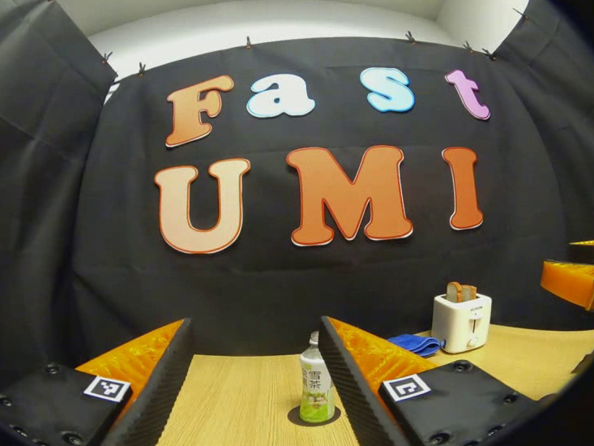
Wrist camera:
In the comparison between point 356,395 and point 382,242, the closer to the camera is point 356,395.
The straight-line distance between the folded blue cloth at 416,343 and point 193,248 is 28.1 inches.
Comparing point 446,99 with the folded blue cloth at 416,343, the object at greater depth is point 446,99.
The z-distance from the camera to point 258,314 is 27.4 inches.
Depth-wise, of point 41,212 and point 263,66, the nearer is point 41,212.
The scene depth at point 193,248 is 28.0 inches.
